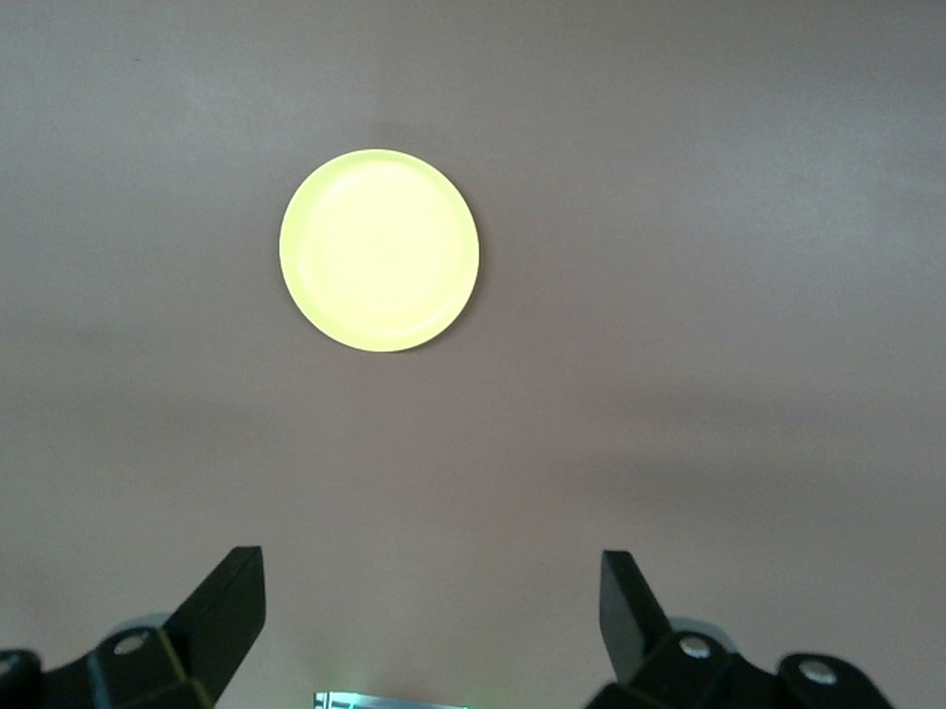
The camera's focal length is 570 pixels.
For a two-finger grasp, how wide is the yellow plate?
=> 185 mm
